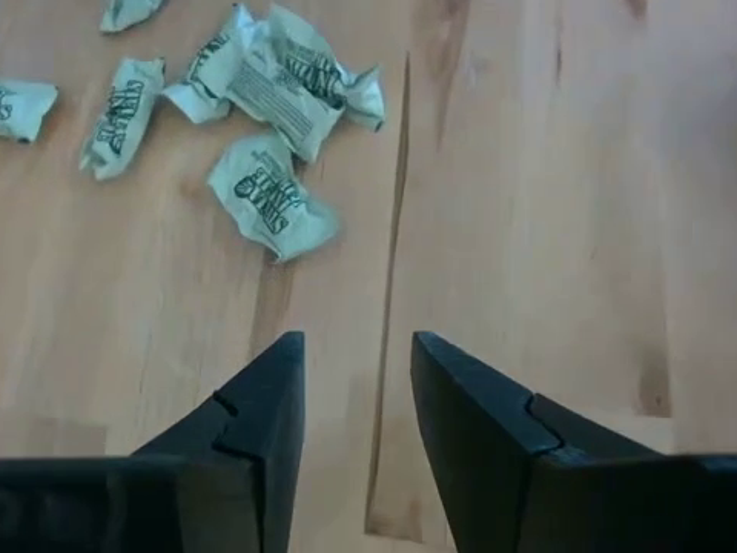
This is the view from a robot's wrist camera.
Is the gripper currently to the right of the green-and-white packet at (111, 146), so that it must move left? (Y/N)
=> Y
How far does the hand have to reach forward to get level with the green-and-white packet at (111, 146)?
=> around 0.09 metres
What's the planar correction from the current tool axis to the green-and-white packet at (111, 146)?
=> left 0.09 metres and up 0.04 metres
